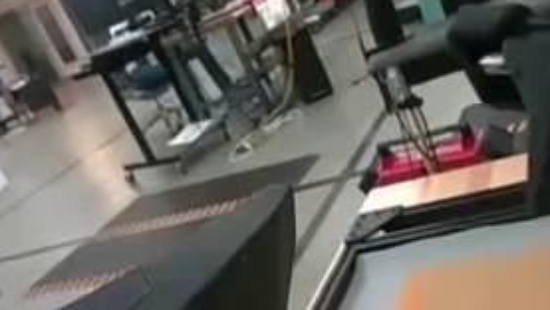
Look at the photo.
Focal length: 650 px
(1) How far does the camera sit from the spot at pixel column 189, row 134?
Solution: approximately 447.2 cm
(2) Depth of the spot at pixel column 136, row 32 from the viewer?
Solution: approximately 423.8 cm
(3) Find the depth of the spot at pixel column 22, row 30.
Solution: approximately 544.9 cm
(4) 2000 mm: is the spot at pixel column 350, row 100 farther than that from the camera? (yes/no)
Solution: yes
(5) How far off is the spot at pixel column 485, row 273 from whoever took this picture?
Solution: approximately 51.2 cm
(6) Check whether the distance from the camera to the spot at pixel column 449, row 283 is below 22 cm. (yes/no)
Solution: no
